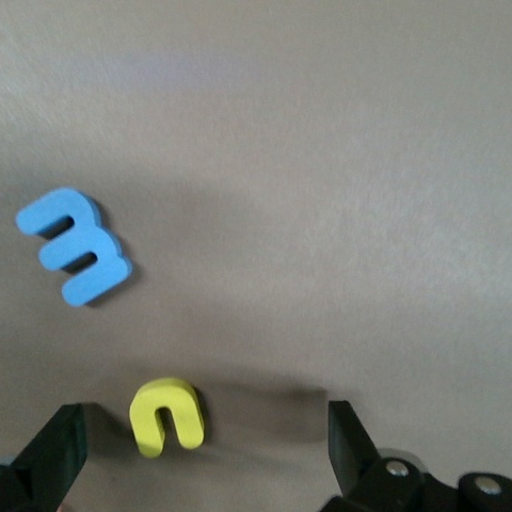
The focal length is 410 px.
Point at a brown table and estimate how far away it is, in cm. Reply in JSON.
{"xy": [371, 192], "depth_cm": 14.5}
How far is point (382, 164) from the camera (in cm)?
14.5
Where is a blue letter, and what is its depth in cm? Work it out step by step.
Location: (73, 245)
Opposite edges: (44, 195), (105, 292)
Apparent size = sqrt((105 - 44)^2 + (292 - 195)^2) = 115 px
Physical size: about 3.7 cm
Depth = focal length * physical size / apparent size = 410 * 3.7 / 115 = 13.2 cm
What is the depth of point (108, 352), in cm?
14.6
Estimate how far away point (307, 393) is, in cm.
15.1
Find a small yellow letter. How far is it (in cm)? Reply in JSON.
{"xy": [168, 393], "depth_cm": 14.1}
